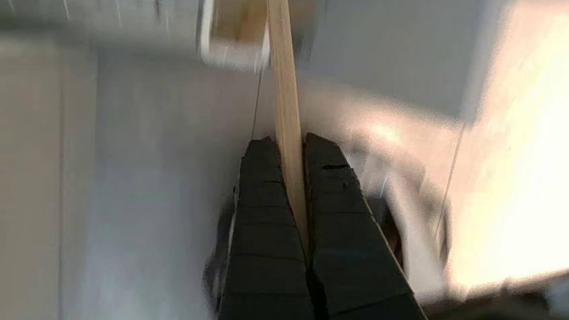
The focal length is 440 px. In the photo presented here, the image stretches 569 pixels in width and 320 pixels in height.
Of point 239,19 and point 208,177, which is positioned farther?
point 208,177

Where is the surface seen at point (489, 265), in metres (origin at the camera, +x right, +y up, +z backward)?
(0.606, -0.313, -1.332)

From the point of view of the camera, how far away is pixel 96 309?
1.060 m

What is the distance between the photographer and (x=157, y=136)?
105.7cm

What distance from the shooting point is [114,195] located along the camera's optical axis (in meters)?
1.033

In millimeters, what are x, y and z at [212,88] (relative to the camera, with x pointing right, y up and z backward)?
(-175, 174, -1064)

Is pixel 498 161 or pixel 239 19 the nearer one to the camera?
pixel 239 19

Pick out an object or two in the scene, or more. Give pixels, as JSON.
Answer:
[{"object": "stick", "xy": [286, 77]}]

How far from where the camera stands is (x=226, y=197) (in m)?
1.096

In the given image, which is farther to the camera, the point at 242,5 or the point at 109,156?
the point at 109,156

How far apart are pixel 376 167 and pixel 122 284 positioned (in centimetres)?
68.3

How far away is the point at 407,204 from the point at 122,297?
729 mm

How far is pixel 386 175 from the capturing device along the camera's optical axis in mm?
936

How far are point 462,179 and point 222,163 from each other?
69.2cm

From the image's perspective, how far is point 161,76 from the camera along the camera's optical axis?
102.9 cm

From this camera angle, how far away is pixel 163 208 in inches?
41.79

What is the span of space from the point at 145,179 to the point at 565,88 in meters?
1.214

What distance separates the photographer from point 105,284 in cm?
105.7
